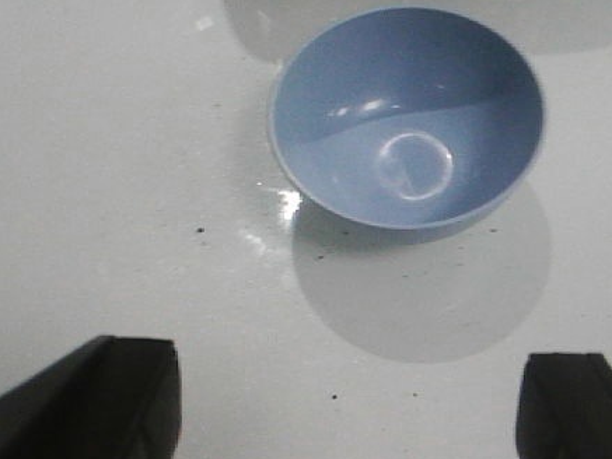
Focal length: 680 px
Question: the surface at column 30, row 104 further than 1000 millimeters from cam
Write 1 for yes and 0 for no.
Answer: 0

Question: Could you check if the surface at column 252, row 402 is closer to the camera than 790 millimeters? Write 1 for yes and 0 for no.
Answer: 1

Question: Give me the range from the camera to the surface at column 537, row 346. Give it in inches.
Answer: 12.8 inches

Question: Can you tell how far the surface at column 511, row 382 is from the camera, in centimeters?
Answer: 31.8 centimeters

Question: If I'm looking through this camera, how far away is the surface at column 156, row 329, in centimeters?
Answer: 34.8 centimeters

